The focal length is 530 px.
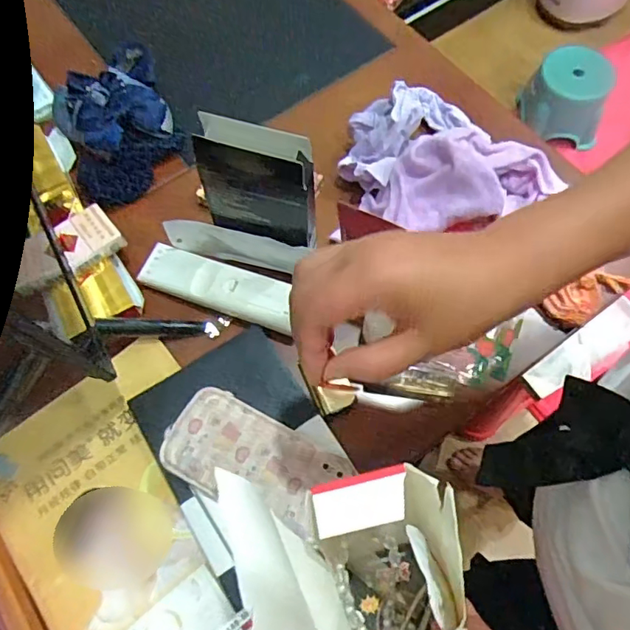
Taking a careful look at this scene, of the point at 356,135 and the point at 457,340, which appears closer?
the point at 457,340

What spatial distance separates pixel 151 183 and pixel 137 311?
0.160m

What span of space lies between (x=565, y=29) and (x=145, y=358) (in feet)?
6.119

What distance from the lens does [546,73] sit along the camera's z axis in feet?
4.707

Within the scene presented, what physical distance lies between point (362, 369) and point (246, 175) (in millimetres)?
266

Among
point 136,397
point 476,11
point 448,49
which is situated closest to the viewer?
point 136,397

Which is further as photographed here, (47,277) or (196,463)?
(47,277)

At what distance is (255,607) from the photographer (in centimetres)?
22.8

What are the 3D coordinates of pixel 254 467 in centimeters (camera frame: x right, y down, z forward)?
(-5.1, 13.0, 45.3)

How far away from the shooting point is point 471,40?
1.668m

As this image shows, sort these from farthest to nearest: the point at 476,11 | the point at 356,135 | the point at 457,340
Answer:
the point at 476,11
the point at 356,135
the point at 457,340

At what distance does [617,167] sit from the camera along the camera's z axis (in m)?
0.308

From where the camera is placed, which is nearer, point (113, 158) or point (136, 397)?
point (136, 397)

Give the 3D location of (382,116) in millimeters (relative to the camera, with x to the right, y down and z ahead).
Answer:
(74, -217, 580)

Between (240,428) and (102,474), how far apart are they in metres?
0.140

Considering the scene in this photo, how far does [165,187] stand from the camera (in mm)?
607

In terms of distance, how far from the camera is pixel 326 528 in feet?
0.983

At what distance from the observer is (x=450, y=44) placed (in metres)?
1.634

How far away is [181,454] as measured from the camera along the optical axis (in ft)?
1.501

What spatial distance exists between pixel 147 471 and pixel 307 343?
279mm

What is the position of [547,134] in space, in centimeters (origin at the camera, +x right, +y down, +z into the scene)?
(68.2, -52.9, 155.4)

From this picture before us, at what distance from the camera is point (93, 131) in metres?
0.592

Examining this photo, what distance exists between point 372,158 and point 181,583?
45.3 cm
